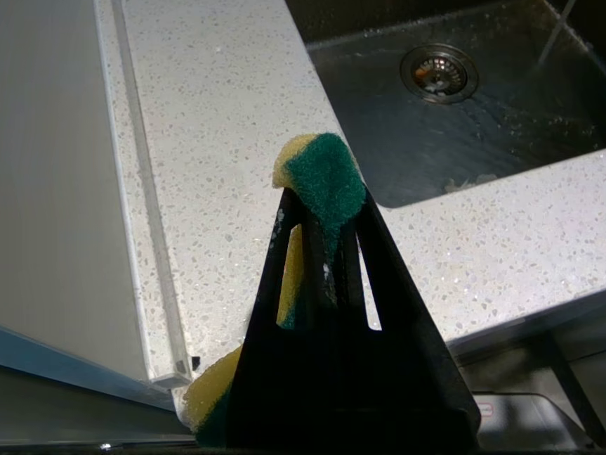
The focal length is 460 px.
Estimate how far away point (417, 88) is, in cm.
69.8
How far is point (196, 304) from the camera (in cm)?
31.9
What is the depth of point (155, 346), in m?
0.26
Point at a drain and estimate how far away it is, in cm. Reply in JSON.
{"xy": [438, 70], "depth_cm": 71.2}
